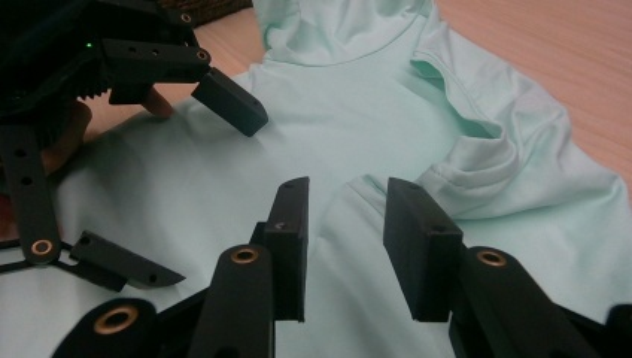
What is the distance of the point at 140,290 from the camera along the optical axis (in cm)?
14.2

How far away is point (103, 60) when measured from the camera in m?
0.14

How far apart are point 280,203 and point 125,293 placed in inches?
4.16

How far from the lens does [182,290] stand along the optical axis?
14.2 centimetres

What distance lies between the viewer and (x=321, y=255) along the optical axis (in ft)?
0.48

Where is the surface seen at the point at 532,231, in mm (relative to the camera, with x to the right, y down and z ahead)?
(97, 24, 143)

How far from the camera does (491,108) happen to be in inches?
7.54

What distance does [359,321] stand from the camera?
0.420 ft

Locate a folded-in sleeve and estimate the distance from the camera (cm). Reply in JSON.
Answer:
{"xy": [483, 172], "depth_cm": 12.5}

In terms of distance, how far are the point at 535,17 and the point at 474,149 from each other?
0.653ft

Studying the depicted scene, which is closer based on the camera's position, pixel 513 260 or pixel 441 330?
pixel 513 260

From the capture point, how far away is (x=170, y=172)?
185 millimetres

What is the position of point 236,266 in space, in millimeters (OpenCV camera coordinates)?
(-16, 17, 64)

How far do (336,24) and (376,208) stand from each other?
0.17 m

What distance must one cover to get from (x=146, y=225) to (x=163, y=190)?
0.072ft

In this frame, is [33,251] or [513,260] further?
[33,251]

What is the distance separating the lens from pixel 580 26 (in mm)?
234
